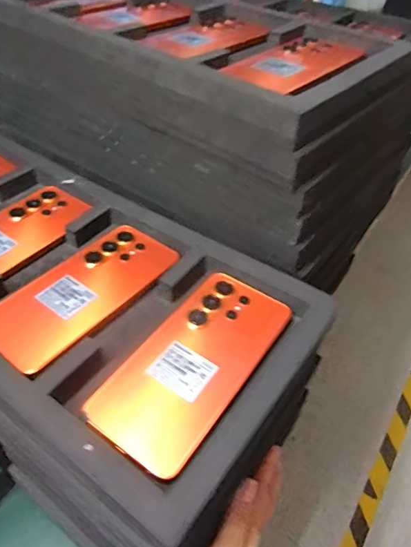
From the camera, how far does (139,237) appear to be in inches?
16.83

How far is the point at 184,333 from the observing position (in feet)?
1.15

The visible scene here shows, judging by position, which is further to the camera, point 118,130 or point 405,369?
point 405,369

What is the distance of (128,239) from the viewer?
425mm

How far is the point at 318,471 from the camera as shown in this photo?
1185mm

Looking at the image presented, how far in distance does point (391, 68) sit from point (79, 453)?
40.7cm

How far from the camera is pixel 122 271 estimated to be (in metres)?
0.40

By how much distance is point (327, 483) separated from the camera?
116.6 cm

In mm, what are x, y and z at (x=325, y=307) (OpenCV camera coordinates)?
(96, 27, 360)

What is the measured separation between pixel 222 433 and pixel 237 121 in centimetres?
23.9

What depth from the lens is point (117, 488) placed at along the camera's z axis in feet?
0.84

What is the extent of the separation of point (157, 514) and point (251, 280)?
0.656 ft

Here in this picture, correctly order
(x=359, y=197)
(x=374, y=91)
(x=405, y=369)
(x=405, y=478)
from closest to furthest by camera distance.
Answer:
(x=374, y=91), (x=359, y=197), (x=405, y=478), (x=405, y=369)

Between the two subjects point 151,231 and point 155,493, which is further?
point 151,231

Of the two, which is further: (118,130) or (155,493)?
(118,130)

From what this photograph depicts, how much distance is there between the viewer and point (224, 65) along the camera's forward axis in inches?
16.50

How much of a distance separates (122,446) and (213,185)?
25.5 cm

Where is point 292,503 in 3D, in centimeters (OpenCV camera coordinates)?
(21.5, 57.0, 113.0)

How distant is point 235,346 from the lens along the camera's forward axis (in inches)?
13.59

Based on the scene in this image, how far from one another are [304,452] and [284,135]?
1072 mm

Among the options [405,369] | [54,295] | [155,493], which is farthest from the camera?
[405,369]

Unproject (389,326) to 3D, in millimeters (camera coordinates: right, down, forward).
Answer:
(613, 175, 1513)

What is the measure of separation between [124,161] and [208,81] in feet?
0.58
